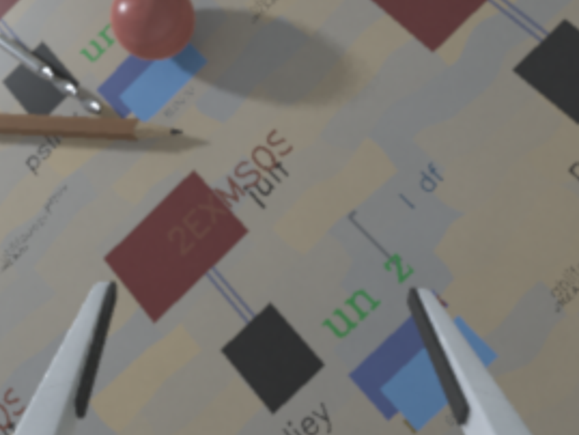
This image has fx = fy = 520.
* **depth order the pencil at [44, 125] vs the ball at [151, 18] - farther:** pencil
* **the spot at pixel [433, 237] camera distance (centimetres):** 23.5
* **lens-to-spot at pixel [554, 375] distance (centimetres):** 23.3
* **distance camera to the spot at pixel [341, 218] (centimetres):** 23.9
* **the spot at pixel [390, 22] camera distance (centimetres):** 23.3
